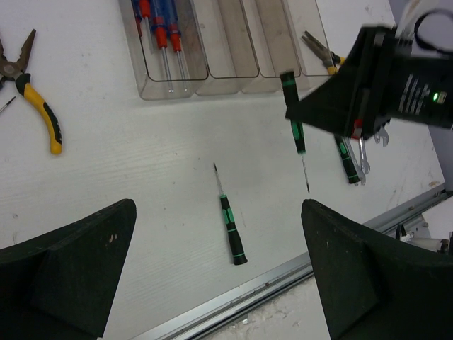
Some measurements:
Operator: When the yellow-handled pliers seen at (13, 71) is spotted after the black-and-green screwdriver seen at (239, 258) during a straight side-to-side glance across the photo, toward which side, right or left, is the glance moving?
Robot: Left
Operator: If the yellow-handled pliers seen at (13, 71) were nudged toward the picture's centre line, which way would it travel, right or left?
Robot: Right
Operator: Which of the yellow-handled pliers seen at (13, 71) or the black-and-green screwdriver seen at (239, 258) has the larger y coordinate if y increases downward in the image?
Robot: The black-and-green screwdriver
